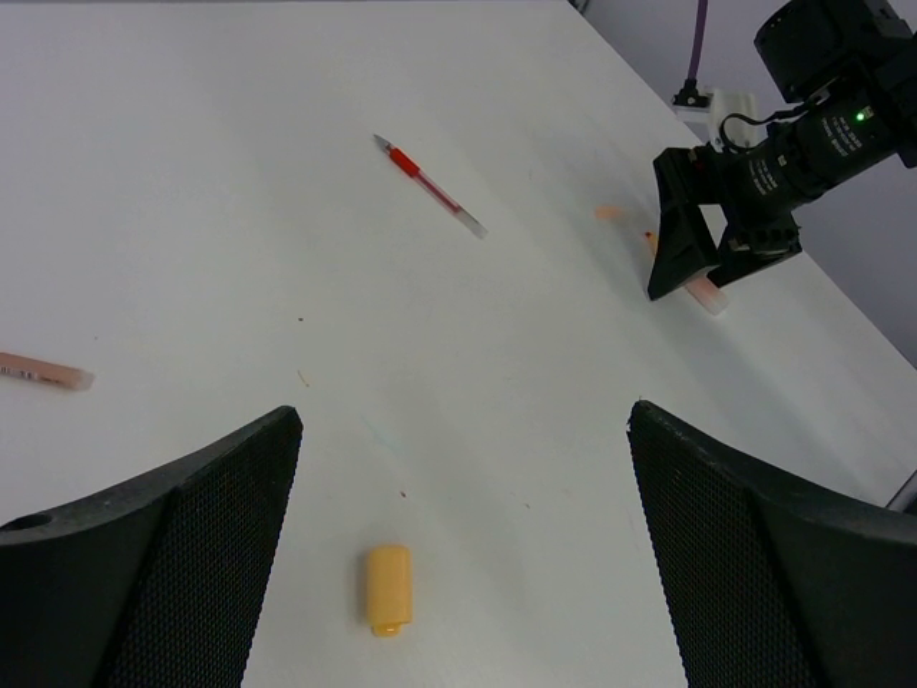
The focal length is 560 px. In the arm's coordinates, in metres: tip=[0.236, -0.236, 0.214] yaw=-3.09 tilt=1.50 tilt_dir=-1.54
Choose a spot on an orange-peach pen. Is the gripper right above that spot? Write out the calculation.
Orange-peach pen: at (17, 366)
Going straight down, the gripper lands at: (348, 582)
Error right in the picture ≈ -0.194 m
Error up in the picture ≈ 0.095 m
Picture right, in the arm's axes = (cos(yaw), sin(yaw)) = (cos(-3.09), sin(-3.09)) = (-0.999, -0.052)
Picture up, in the arm's axes = (-sin(yaw), cos(yaw)) = (0.052, -0.999)
Move = error right * picture right + error up * picture up = -0.194 * (-0.999, -0.052) + 0.095 * (0.052, -0.999) = (0.199, -0.085) m
Goal = tip + move = (0.236, -0.236) + (0.199, -0.085) = (0.435, -0.321) m
Distance to move = sqrt(0.199^2 + (-0.085)^2) = 0.216 m
Lined up (within 0.02 m)? 0.216 >= 0.02, so no
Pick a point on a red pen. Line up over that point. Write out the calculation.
Red pen: at (396, 156)
Going straight down, the gripper lands at: (348, 582)
Error right in the picture ≈ -0.003 m
Error up in the picture ≈ 0.345 m
Picture right, in the arm's axes = (cos(yaw), sin(yaw)) = (cos(-3.09), sin(-3.09)) = (-0.999, -0.052)
Picture up, in the arm's axes = (-sin(yaw), cos(yaw)) = (0.052, -0.999)
Move = error right * picture right + error up * picture up = -0.003 * (-0.999, -0.052) + 0.345 * (0.052, -0.999) = (0.021, -0.344) m
Goal = tip + move = (0.236, -0.236) + (0.021, -0.344) = (0.257, -0.580) m
Distance to move = sqrt(0.021^2 + (-0.344)^2) = 0.345 m
Lined up before moving (within 0.02 m)? 0.345 >= 0.02, so no
